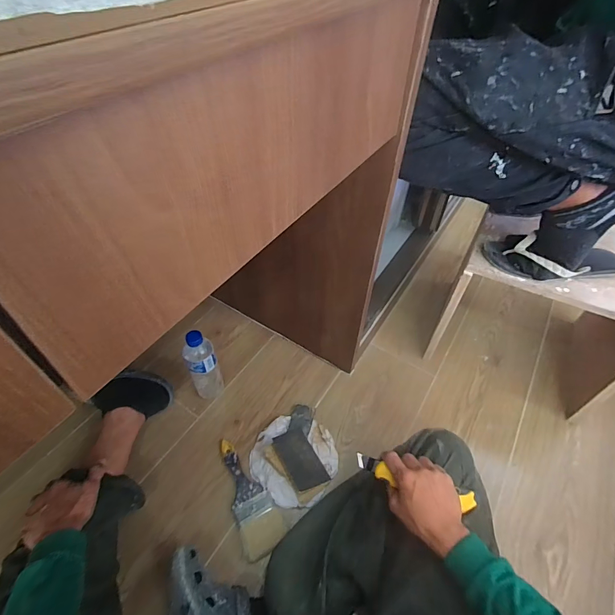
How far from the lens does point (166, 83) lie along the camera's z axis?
173mm

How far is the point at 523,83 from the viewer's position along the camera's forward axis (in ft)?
1.49

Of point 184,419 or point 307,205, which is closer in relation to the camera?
point 307,205

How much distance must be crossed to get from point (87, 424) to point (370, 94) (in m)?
0.81

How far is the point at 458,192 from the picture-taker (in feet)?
1.89

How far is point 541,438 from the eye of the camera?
2.678 ft

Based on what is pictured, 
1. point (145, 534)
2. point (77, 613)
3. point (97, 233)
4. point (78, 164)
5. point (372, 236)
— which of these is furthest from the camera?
point (145, 534)

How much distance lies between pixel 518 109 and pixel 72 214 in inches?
20.34

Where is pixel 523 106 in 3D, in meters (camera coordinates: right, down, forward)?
(0.270, -0.251, 0.456)

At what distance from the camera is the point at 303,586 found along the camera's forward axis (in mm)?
557

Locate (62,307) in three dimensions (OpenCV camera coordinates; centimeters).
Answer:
(-12.0, 0.0, 17.6)

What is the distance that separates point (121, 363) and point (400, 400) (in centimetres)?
74.3

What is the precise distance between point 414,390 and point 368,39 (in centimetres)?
74.0

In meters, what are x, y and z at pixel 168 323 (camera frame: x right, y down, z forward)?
(-0.096, 0.011, 0.250)

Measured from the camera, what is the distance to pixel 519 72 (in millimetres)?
452

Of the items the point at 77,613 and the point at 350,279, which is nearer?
the point at 77,613

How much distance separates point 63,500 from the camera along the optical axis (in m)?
0.53

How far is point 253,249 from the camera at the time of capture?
0.991 feet

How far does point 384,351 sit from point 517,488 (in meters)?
0.40

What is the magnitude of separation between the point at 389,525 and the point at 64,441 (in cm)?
64.5

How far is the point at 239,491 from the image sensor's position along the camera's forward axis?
70.2 cm

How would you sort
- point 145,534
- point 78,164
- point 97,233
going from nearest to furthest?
1. point 78,164
2. point 97,233
3. point 145,534

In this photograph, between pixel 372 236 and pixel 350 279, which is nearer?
pixel 372 236
